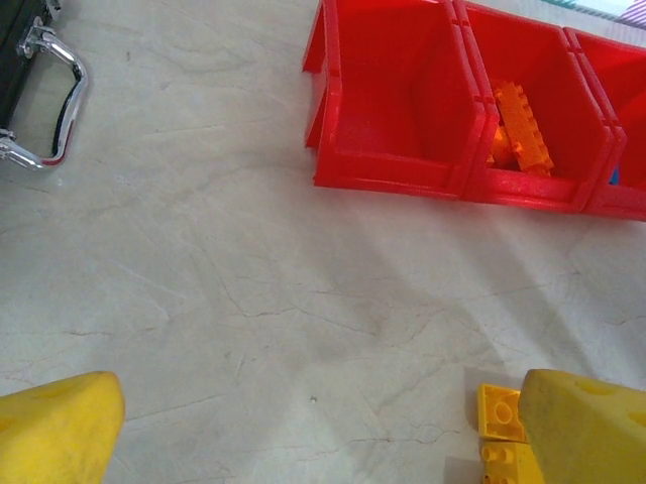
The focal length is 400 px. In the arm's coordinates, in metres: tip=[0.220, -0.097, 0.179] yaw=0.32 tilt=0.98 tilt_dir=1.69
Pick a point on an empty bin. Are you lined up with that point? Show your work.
Empty bin: at (394, 101)
Going straight down, the gripper lands at: (241, 430)
Offset right in the image ≈ 0.120 m
Offset up in the image ≈ 0.287 m
Image right, in the arm's axes = (cos(yaw), sin(yaw)) = (cos(0.32), sin(0.32)) = (0.949, 0.315)
Image up, in the arm's axes = (-sin(yaw), cos(yaw)) = (-0.315, 0.949)
Move = offset right × image right + offset up × image up = 0.120 × (0.949, 0.315) + 0.287 × (-0.315, 0.949) = (0.023, 0.310) m
New position = tip + move = (0.220, -0.097) + (0.023, 0.310) = (0.243, 0.213) m
Distance to move = √(0.023² + 0.310²) = 0.311 m
Lined up (within 0.02 m)? 0.311 ≥ 0.02, so no
